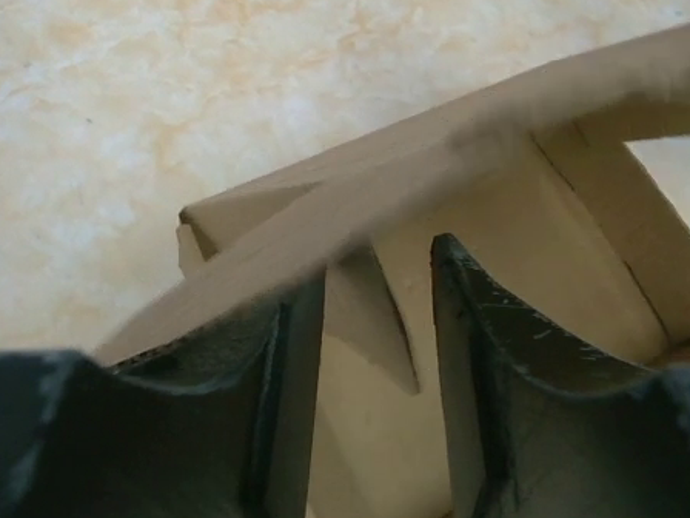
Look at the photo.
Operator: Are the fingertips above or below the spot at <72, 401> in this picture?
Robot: Above
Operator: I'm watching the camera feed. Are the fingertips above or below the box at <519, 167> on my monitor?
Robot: Below
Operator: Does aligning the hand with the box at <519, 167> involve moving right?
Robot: Yes
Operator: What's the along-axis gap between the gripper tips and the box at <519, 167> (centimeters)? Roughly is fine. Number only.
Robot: 17
